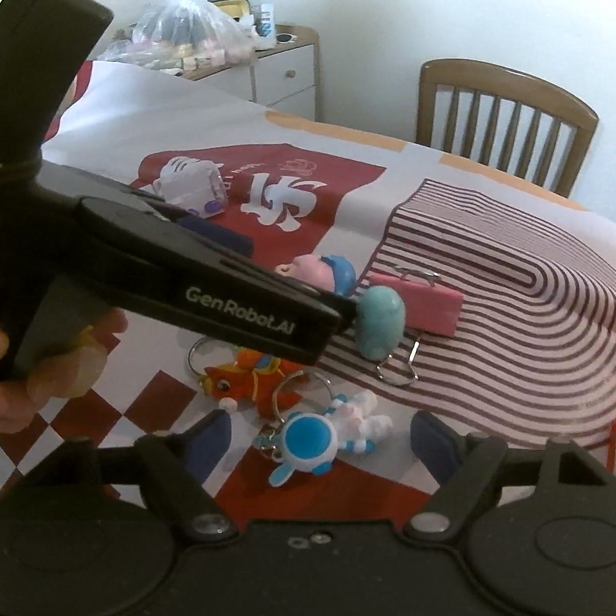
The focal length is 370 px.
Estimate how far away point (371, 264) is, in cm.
22.7
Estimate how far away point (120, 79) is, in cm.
44.0
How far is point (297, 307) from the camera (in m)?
0.11
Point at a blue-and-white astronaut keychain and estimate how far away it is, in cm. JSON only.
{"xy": [305, 443], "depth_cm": 14.4}
